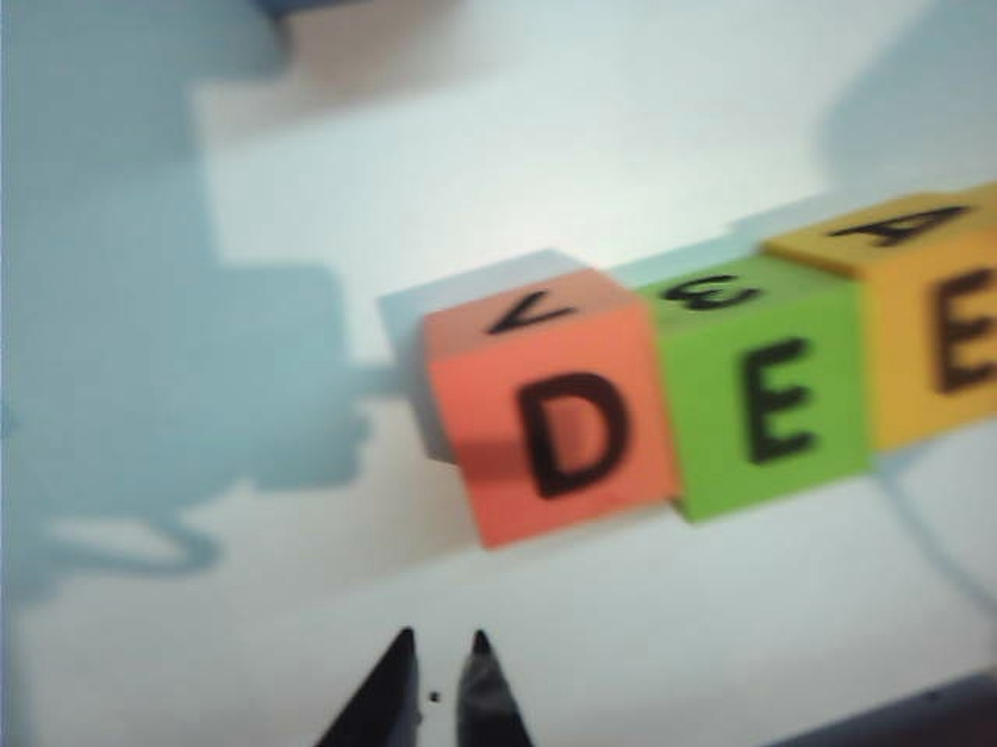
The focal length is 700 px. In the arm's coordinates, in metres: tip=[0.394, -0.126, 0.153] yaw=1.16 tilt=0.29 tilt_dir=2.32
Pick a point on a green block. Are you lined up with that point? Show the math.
Green block: pixel (759, 333)
Spot straight below the gripper: (434, 409)
Error right in the picture ~ 0.073 m
Error up in the picture ~ 0.032 m
Picture right, in the arm's axes = (cos(yaw), sin(yaw)) = (cos(1.16), sin(1.16)) = (0.399, 0.917)
Picture up, in the arm's axes = (-sin(yaw), cos(yaw)) = (-0.917, 0.399)
Move = error right * picture right + error up * picture up = 0.073 * (0.399, 0.917) + 0.032 * (-0.917, 0.399) = (0.000, 0.080) m
Goal = tip + move = (0.394, -0.126) + (0.000, 0.080) = (0.394, -0.046) m
Length of the move = sqrt(0.000**2 + 0.080**2) = 0.080 m
Lined up (within 0.02 m)? 0.080 >= 0.02, so no
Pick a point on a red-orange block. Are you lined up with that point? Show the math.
Red-orange block: pixel (541, 366)
Spot straight below the gripper: (434, 409)
Error right in the picture ~ 0.023 m
Error up in the picture ~ 0.024 m
Picture right, in the arm's axes = (cos(yaw), sin(yaw)) = (cos(1.16), sin(1.16)) = (0.399, 0.917)
Picture up, in the arm's axes = (-sin(yaw), cos(yaw)) = (-0.917, 0.399)
Move = error right * picture right + error up * picture up = 0.023 * (0.399, 0.917) + 0.024 * (-0.917, 0.399) = (-0.013, 0.031) m
Goal = tip + move = (0.394, -0.126) + (-0.013, 0.031) = (0.381, -0.095) m
Length of the move = sqrt((-0.013)**2 + 0.031**2) = 0.034 m
Lined up (within 0.02 m)? 0.034 >= 0.02, so no
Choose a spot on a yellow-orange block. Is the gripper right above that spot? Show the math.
Yellow-orange block: pixel (919, 249)
Spot straight below the gripper: (434, 409)
Error right in the picture ~ 0.109 m
Error up in the picture ~ 0.051 m
Picture right, in the arm's axes = (cos(yaw), sin(yaw)) = (cos(1.16), sin(1.16)) = (0.399, 0.917)
Picture up, in the arm's axes = (-sin(yaw), cos(yaw)) = (-0.917, 0.399)
Move = error right * picture right + error up * picture up = 0.109 * (0.399, 0.917) + 0.051 * (-0.917, 0.399) = (-0.003, 0.120) m
Goal = tip + move = (0.394, -0.126) + (-0.003, 0.120) = (0.391, -0.006) m
Length of the move = sqrt((-0.003)**2 + 0.120**2) = 0.120 m
Lined up (within 0.02 m)? 0.120 >= 0.02, so no
